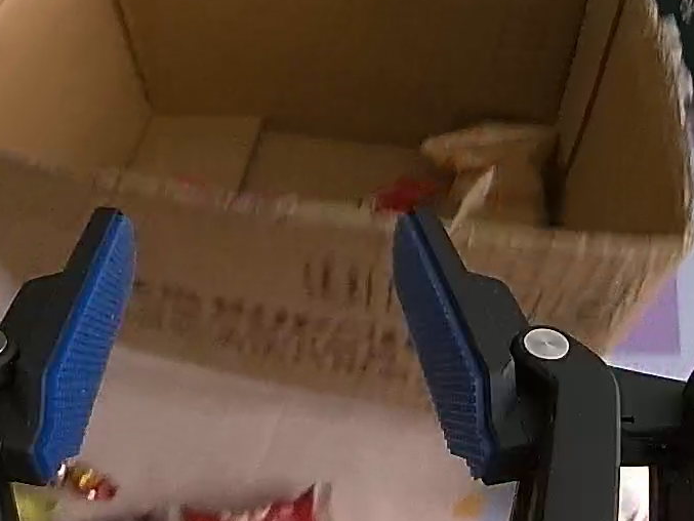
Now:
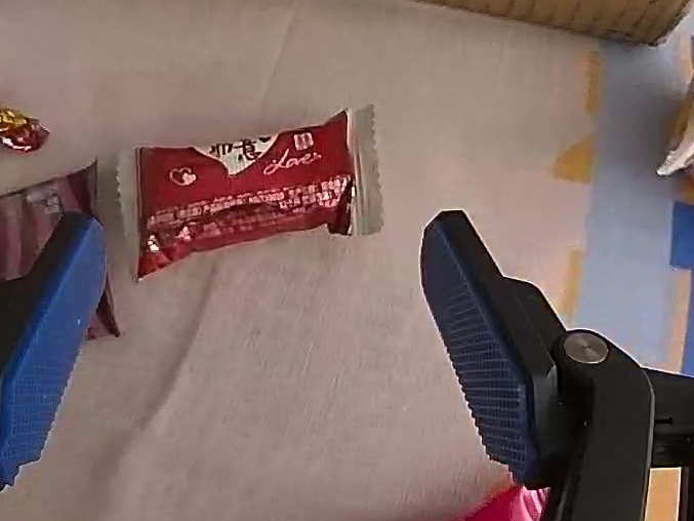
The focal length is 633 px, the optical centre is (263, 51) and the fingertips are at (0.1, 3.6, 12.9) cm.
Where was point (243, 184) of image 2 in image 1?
out of view
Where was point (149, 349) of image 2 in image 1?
out of view
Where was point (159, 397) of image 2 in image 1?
out of view
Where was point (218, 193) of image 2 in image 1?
out of view
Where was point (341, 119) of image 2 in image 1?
[311, 491]
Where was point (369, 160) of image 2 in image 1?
[328, 519]
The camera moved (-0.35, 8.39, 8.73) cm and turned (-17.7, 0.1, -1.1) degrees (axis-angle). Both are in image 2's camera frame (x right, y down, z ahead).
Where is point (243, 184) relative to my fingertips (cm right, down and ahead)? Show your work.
Match in image 1: out of view, so can't triangulate
Depth ~ 13.7 cm
Right of the camera = (x - centre x) * depth / focal length = (243 - 263) * 13.7 / 633 = -0.4 cm
Down from the camera = (y - centre y) * depth / focal length = (184 - 51) * 13.7 / 633 = 2.9 cm
From the fingertips = (right, down, depth) - fingertips = (-0.4, 2.9, 13.7) - (0.1, 3.6, 12.9) = (-0.5, -0.7, 0.8) cm
Is that point where the fingertips would close? maybe
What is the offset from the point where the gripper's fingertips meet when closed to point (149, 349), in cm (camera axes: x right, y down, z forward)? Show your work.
Match in image 1: out of view, so can't triangulate
Depth ~ 13.6 cm
Right of the camera ~ -2.7 cm
Down from the camera ~ 7.0 cm
From the fingertips = (right, down, depth) - fingertips = (-2.7, 7.0, 13.6) - (0.1, 3.6, 12.9) = (-2.8, 3.4, 0.7) cm
Is that point where the fingertips would close? no
